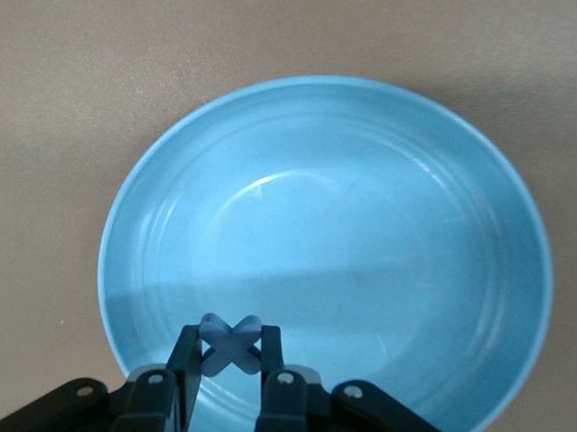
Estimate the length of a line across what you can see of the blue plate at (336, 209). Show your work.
Real span ≈ 18.8 cm
Edges: (115, 200), (551, 288)
Span in the image = √((551 - 115)² + (288 - 200)²) = 445 px
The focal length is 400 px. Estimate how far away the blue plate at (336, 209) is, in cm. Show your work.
Depth = focal length × real span / span in the image = 400 × 18.8 / 445 = 16.9 cm
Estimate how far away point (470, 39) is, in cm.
16.8
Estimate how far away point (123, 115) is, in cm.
19.1
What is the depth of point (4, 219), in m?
0.211
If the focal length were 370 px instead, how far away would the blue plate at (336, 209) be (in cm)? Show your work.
Depth = focal length × real span / span in the image = 370 × 18.8 / 445 = 15.6 cm
